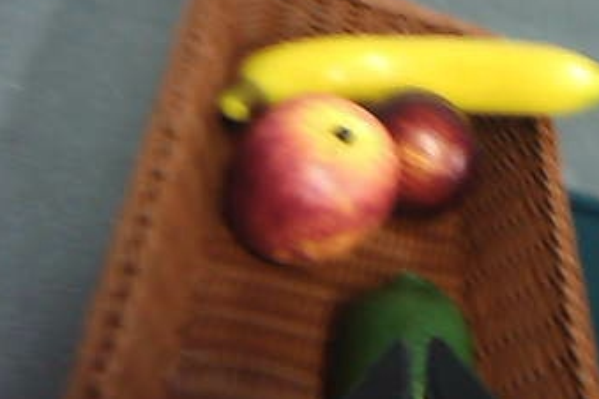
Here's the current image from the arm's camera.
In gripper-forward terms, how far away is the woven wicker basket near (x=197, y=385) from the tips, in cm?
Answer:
15.7 cm in the pointing direction.
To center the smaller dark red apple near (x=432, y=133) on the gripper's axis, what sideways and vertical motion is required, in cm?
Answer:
It's 0.5 cm to the right and 4.3 cm down in the gripper's frame.
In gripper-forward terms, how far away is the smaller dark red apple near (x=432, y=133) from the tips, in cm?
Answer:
25.1 cm in the pointing direction.
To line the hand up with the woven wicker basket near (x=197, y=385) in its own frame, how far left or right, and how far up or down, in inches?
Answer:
To center the woven wicker basket near (x=197, y=385) on the tool axis, the gripper moves 3.4 in to the left and 4.5 in down.
